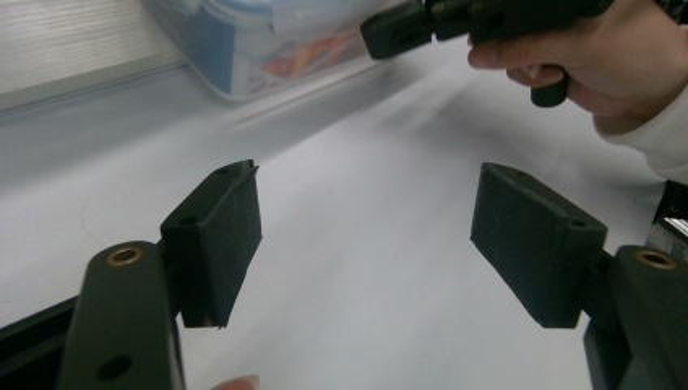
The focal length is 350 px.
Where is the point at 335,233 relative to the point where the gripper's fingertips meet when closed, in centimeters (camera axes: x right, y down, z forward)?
(-1.5, 1.9, 8.5)

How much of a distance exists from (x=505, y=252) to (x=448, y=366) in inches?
4.13

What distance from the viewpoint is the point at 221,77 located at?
0.203 meters

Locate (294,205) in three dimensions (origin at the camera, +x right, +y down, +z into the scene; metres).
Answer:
(-0.028, 0.006, 0.199)

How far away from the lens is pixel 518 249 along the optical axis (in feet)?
0.295

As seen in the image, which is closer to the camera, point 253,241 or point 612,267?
point 612,267

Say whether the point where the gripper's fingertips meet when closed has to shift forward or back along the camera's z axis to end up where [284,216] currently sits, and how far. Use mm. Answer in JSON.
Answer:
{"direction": "forward", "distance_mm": 81}

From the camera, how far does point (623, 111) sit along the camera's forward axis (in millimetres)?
232

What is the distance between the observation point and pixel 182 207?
7.9cm

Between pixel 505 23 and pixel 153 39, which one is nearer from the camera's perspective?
pixel 505 23

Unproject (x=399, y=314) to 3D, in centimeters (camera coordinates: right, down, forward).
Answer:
(2.9, 6.1, 18.1)

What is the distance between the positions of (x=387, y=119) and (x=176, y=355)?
23.8 centimetres

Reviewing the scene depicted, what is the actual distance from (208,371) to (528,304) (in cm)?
12.3

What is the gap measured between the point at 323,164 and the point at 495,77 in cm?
24.4

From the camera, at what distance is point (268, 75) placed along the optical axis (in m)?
0.217

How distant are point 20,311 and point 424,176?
21.9cm

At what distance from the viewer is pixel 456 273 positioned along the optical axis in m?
0.207

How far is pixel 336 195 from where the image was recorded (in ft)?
0.695

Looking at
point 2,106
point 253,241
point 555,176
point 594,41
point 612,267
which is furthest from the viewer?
point 555,176

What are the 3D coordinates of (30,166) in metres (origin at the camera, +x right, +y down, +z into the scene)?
(-0.149, -0.014, 0.166)

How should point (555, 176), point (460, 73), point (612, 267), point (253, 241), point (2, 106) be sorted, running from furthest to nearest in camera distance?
point (460, 73) > point (555, 176) > point (2, 106) > point (253, 241) > point (612, 267)

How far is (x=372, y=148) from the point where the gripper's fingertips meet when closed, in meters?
0.138

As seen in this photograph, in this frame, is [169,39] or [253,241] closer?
[253,241]

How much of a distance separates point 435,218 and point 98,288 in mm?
194

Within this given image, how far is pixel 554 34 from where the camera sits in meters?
0.197

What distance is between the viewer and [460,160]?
0.878 feet

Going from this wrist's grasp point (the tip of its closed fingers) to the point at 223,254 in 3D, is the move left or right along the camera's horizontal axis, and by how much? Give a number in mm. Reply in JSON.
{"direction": "left", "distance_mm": 38}
